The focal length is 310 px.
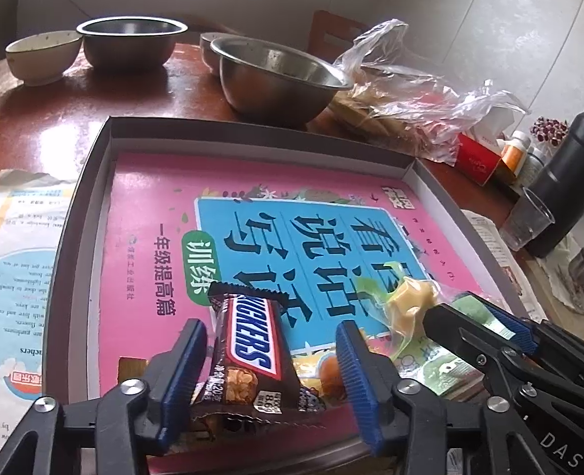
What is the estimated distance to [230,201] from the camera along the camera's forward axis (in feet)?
0.69

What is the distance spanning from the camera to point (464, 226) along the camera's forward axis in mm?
264

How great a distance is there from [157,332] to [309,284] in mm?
92

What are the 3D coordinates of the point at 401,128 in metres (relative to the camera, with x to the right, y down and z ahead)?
(0.152, -0.151, 0.393)

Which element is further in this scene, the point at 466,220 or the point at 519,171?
the point at 519,171

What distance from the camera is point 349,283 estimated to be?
0.20m

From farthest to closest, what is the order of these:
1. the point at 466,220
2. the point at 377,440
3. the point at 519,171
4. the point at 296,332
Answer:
1. the point at 519,171
2. the point at 466,220
3. the point at 296,332
4. the point at 377,440

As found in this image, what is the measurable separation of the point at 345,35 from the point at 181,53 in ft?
2.68

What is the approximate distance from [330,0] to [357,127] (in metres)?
1.11

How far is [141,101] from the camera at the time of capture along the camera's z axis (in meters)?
0.30

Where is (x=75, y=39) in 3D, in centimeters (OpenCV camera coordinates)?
(-26.4, -25.2, 25.8)

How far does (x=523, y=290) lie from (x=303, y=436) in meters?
0.33

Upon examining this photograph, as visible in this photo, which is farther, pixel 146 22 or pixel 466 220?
pixel 146 22

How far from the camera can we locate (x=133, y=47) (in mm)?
304

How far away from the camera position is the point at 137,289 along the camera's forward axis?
141mm

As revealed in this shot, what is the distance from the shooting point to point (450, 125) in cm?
34.2

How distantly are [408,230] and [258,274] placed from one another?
155mm

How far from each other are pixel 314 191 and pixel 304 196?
0.01 metres

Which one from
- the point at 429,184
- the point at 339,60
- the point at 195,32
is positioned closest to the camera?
the point at 429,184

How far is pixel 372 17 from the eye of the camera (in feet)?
3.86

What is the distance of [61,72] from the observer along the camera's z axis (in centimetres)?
28.0

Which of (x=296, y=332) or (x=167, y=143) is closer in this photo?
(x=296, y=332)

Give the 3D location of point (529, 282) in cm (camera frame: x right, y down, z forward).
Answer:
(31.8, 5.7, 32.2)
